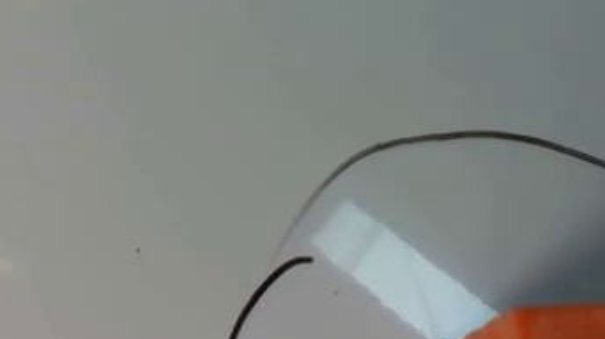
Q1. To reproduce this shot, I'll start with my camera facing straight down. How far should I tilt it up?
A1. 18°

